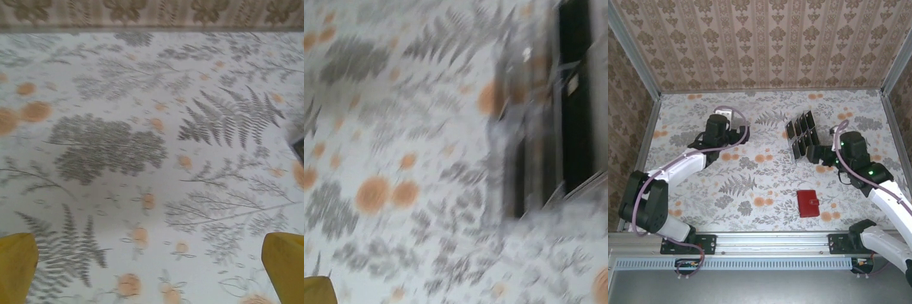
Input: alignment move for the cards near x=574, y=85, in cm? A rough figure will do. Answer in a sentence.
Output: Go 6 cm right and 2 cm up.
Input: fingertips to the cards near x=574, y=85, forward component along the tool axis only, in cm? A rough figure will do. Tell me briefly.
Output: The cards near x=574, y=85: 15 cm.
